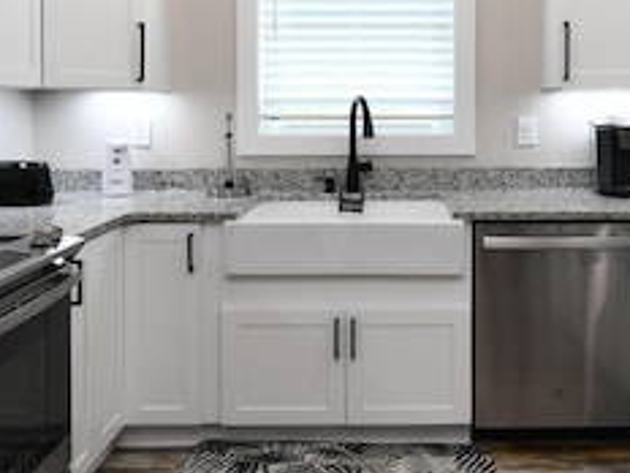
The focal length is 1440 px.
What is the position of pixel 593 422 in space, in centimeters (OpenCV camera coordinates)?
(95, 64, 486)

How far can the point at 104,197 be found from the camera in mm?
5391

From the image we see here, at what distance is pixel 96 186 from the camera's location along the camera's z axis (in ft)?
18.3

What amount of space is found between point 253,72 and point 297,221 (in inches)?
35.1

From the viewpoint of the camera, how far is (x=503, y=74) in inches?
215

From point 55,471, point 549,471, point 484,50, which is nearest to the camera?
point 55,471

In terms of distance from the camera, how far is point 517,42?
17.9 feet

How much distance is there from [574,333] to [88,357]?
1637 millimetres

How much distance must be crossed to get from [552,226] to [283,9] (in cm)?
139

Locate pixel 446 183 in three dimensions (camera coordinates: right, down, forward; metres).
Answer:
(0.50, -0.20, 5.48)

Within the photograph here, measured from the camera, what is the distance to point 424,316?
4.85 m

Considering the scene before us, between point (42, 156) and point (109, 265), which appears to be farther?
point (42, 156)

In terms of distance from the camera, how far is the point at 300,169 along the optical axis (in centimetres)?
553

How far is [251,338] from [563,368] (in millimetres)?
1066

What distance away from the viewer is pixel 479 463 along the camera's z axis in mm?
4664

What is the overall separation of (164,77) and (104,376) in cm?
132

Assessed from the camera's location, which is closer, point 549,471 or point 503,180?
point 549,471

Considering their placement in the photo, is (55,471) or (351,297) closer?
(55,471)

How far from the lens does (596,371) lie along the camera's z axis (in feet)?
15.9

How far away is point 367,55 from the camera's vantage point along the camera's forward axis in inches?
217

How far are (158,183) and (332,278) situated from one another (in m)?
1.03

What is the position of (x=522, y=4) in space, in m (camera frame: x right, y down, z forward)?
(0.78, -0.87, 5.43)

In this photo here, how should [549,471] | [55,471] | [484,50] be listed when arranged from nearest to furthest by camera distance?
[55,471]
[549,471]
[484,50]
